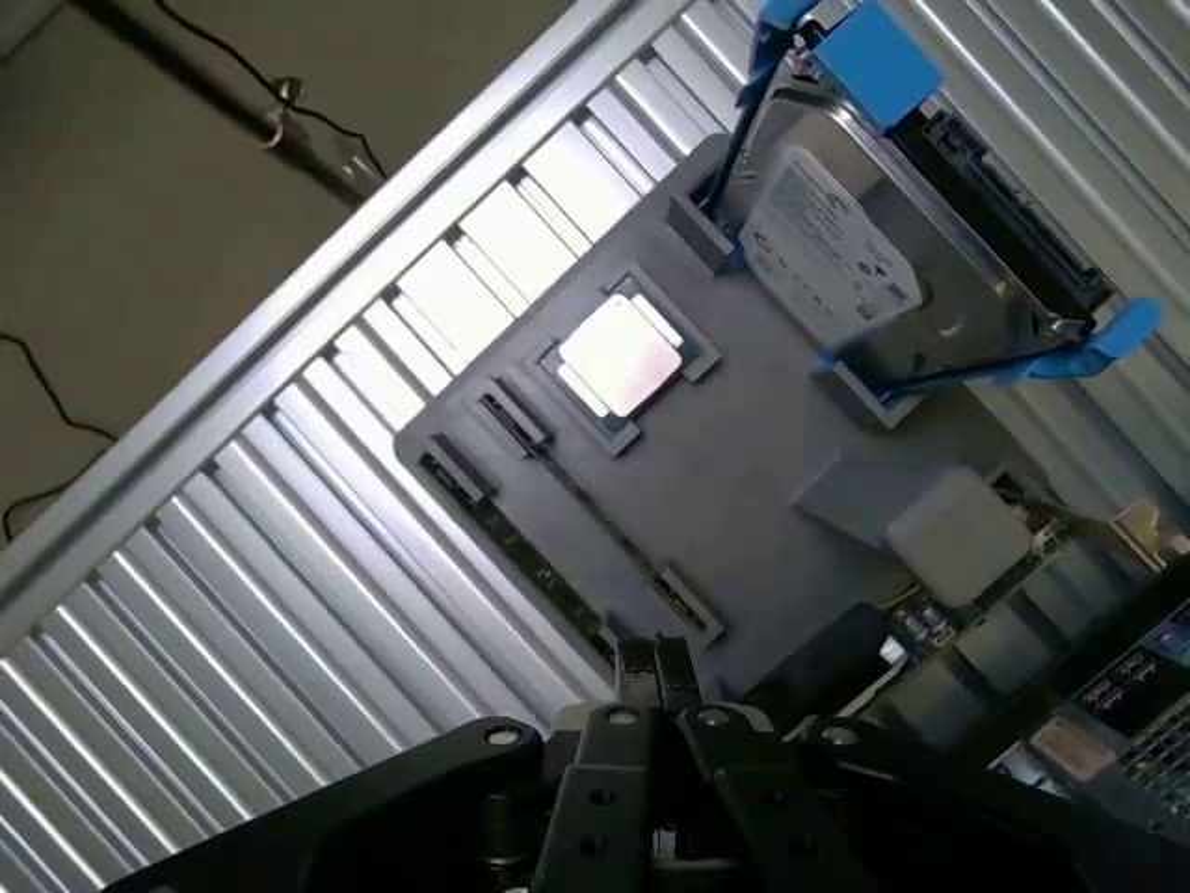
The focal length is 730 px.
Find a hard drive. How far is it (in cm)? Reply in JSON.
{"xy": [837, 242], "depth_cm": 22.6}
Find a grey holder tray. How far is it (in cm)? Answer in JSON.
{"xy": [744, 482], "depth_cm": 32.2}
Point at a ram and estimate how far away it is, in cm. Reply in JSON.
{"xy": [508, 536], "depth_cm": 31.5}
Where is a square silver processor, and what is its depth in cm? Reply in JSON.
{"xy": [621, 356], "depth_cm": 31.0}
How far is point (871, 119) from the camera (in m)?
0.169
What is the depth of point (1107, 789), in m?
0.263
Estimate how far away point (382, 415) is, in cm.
34.1
